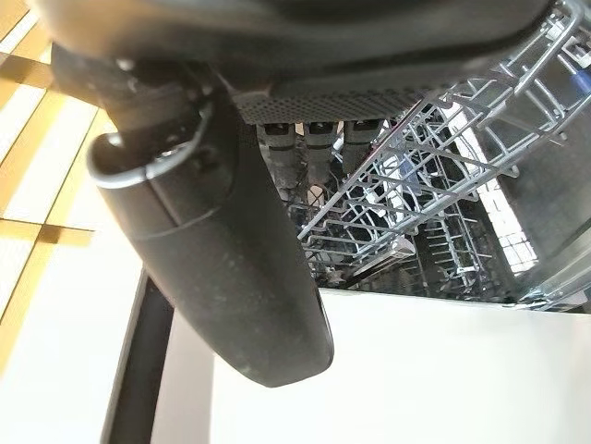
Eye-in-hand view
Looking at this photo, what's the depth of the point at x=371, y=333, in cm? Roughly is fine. 36
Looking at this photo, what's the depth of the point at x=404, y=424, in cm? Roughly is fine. 32
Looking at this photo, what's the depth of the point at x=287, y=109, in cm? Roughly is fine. 8
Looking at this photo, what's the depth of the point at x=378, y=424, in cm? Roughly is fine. 30
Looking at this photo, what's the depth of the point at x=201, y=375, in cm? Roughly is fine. 24
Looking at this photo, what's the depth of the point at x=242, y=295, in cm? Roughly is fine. 6
